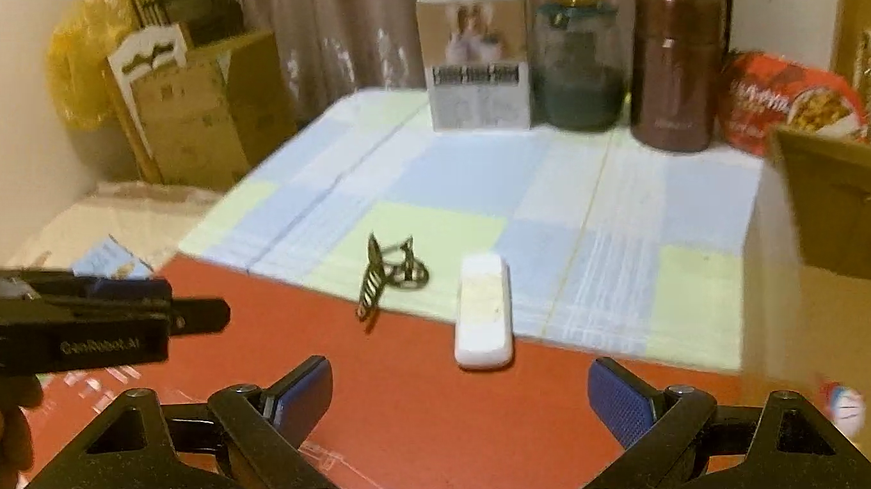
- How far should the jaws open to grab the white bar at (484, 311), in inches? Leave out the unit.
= 1.6
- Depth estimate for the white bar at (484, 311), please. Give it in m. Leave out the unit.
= 0.350
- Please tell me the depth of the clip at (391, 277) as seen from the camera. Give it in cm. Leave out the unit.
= 41.0
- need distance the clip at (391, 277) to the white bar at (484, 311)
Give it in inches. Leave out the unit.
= 3.9
